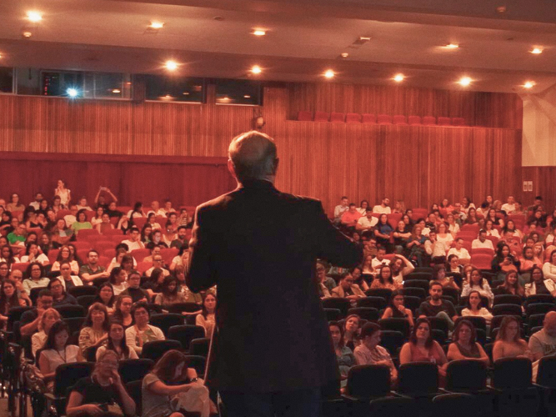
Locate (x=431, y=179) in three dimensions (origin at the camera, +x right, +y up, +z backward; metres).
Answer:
(3.64, 0.68, -19.07)

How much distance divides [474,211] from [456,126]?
12.7 ft

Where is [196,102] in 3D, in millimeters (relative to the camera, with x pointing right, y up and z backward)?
(-1816, 2344, -17809)

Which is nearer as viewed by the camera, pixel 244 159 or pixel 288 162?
pixel 244 159

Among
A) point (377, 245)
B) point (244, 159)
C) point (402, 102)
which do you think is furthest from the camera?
point (402, 102)

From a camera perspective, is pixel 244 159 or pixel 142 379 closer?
pixel 244 159

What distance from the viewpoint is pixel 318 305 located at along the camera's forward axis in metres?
1.97

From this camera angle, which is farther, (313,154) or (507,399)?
(313,154)

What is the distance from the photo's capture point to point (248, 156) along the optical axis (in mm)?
1961

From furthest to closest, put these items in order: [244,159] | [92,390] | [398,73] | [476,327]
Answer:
[398,73] > [476,327] > [92,390] > [244,159]

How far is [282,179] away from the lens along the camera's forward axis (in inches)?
716

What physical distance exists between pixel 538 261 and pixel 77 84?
1018cm

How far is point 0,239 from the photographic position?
11193 millimetres

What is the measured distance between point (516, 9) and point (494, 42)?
2490 millimetres

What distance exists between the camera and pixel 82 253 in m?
12.0

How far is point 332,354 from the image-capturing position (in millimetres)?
1971

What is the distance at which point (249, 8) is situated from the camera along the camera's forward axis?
1160 centimetres

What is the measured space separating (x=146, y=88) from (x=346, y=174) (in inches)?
196

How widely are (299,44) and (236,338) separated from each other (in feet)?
41.9

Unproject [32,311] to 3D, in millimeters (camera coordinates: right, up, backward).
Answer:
(-2274, -955, -7417)

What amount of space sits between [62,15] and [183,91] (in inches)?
225

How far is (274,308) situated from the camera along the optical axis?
1.89 metres

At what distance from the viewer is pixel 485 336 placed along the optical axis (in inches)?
318
